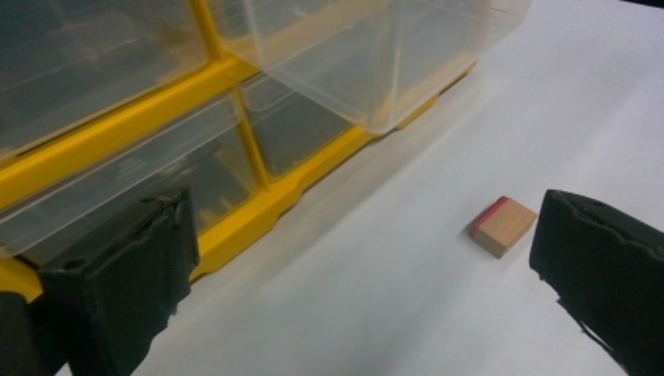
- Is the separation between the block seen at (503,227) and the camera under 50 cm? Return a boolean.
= True
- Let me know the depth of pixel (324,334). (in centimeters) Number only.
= 19.6
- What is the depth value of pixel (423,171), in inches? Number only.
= 10.6
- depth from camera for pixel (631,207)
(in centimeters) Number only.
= 22.9
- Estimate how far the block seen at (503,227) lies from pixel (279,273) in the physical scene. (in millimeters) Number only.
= 145
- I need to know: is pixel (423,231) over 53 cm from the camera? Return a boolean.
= False
